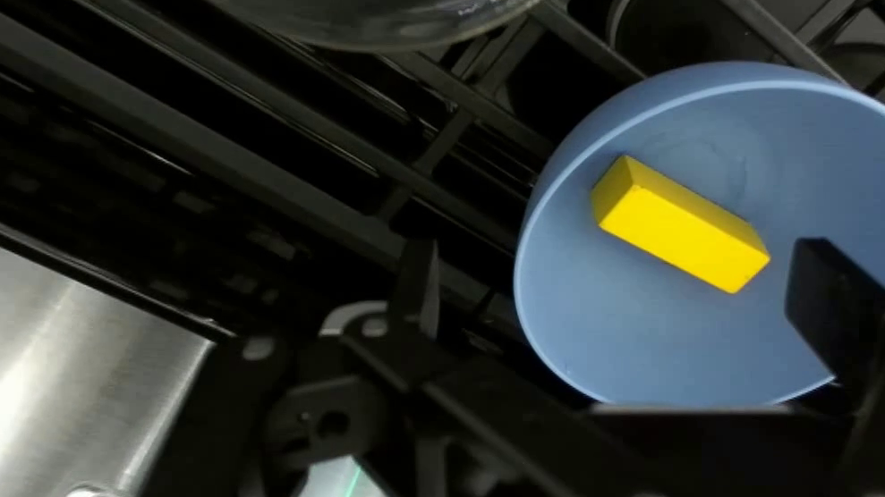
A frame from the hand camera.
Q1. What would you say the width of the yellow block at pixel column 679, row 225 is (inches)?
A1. 1.4

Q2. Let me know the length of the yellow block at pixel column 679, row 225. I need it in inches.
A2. 3.4

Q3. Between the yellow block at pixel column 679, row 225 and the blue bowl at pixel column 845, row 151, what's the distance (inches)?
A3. 2.9

